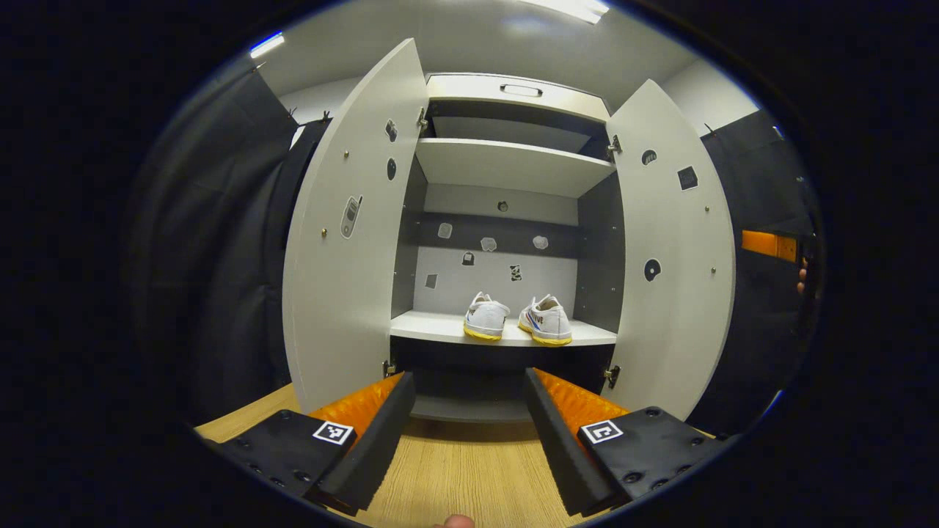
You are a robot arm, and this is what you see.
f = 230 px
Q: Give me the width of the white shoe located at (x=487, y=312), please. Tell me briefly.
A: Around 6.9 centimeters, I'd say.
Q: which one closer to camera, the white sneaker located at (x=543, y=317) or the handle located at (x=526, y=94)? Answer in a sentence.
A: Pretty sure it's the white sneaker.
